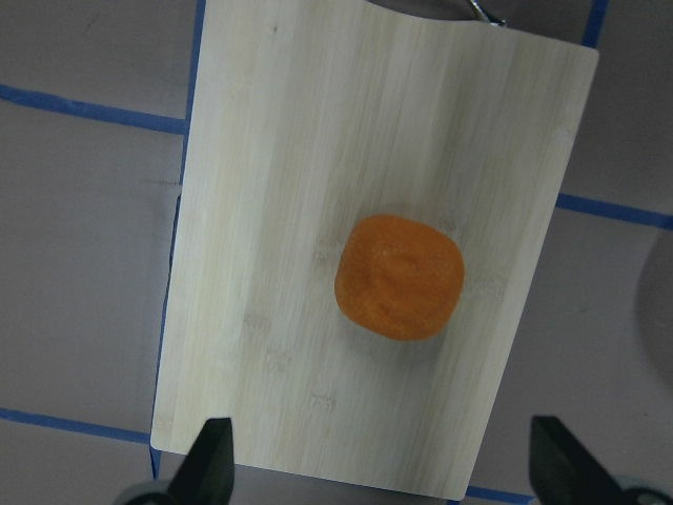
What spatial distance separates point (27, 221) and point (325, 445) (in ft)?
0.862

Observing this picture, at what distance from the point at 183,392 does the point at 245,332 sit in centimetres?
6.6

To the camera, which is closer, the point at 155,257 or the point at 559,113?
the point at 559,113

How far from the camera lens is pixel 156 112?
12.32 inches

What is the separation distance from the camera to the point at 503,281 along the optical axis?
1.098 ft

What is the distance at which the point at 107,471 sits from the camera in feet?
1.253

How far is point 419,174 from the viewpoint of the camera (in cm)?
31.5

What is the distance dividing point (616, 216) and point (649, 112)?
70mm

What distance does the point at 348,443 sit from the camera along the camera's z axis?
0.364 m

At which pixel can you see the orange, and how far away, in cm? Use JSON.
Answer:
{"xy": [400, 276], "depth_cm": 26.2}

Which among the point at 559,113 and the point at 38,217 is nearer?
the point at 559,113

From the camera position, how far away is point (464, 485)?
0.377 m

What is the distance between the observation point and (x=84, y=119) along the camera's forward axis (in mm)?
314

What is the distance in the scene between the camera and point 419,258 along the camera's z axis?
0.264 meters

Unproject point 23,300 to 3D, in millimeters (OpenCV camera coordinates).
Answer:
(-224, 33, 346)

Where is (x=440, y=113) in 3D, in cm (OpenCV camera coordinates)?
(6.3, -8.9, 30.6)

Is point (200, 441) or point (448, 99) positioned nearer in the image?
point (200, 441)
